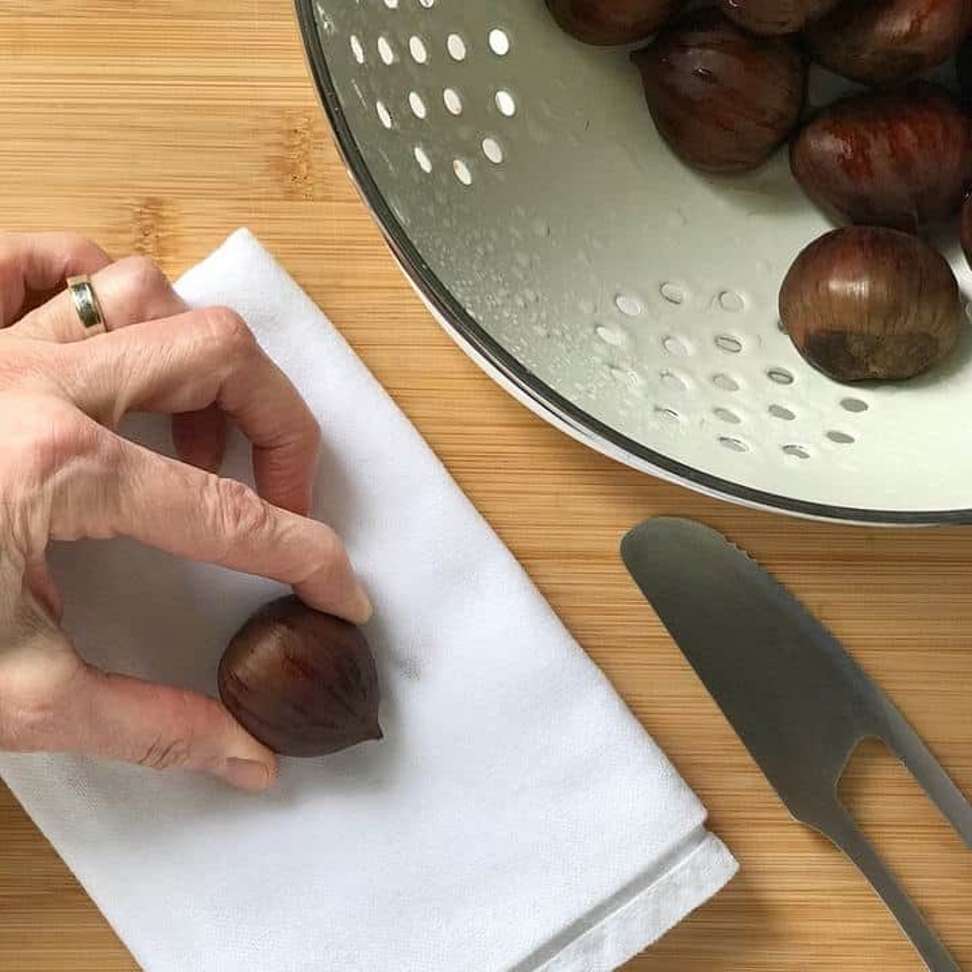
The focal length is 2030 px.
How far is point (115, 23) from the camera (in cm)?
44.7
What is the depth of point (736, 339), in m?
0.421
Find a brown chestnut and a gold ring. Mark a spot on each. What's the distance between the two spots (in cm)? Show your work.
Brown chestnut: at (871, 304), depth ≈ 39.7 cm
Gold ring: at (87, 305), depth ≈ 42.4 cm
Offset across the image ≈ 15.8 cm
Depth offset = 42.4 − 39.7 = 2.7 cm
Total distance = √(offset across the image² + depth offset²) = √(15.8² + 2.7²) = 16.0 cm
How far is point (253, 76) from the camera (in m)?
0.448
